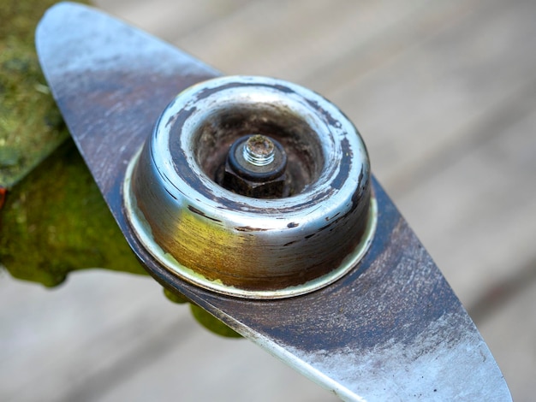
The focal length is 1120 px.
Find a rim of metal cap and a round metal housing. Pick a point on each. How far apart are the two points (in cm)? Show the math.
Rim of metal cap: pixel (250, 206), depth ≈ 33.0 cm
Round metal housing: pixel (249, 223), depth ≈ 32.8 cm
Offset across the image ≈ 0.5 cm
Depth offset = 33.0 − 32.8 = 0.2 cm
Straight-line distance = √(offset across the image² + depth offset²) = √(0.5² + 0.2²) = 0.5 cm
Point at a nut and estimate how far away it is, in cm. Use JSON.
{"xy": [254, 186], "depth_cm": 34.8}
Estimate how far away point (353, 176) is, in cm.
34.3
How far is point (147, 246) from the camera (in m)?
0.351
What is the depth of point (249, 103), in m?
0.364
